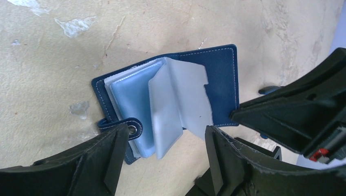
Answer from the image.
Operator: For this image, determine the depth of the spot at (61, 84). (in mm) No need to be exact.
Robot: Close to 146 mm.
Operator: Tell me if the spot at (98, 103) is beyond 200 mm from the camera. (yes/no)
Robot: No.
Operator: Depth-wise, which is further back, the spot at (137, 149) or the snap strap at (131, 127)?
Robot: I think the spot at (137, 149).
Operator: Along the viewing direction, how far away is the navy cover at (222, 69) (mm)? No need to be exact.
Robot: I'd say 182 mm.
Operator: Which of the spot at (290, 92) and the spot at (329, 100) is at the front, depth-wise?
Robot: the spot at (329, 100)
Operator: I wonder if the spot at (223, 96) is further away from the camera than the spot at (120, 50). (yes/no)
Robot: Yes.
